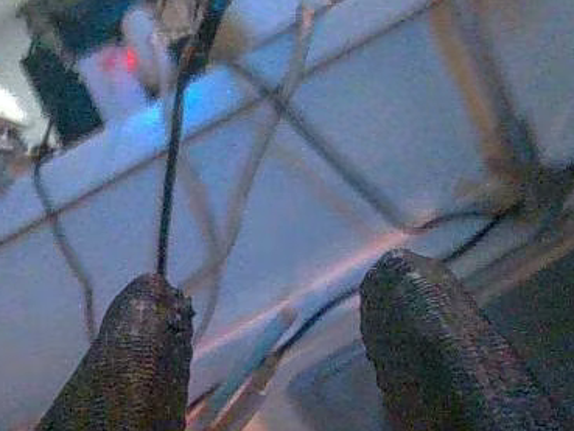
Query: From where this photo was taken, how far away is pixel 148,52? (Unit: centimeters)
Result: about 48.4 cm
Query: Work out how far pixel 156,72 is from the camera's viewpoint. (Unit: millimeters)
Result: about 490 mm
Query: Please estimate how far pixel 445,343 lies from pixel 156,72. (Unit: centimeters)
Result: about 44.9 cm
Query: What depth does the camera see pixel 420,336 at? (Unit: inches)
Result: about 3.2 in
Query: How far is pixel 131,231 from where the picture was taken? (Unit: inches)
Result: about 19.1 in
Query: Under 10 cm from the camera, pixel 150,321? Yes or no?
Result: yes
